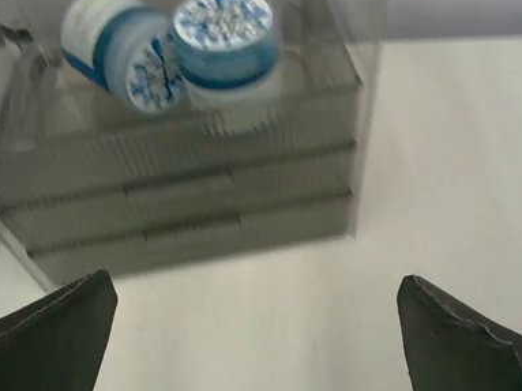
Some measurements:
Relative to my fingertips, how far to the side is the small round jar at x=119, y=41?
99 mm to the left

what's the forward distance to the small round jar at x=119, y=41 from the fingertips along the gripper's axis
229 mm

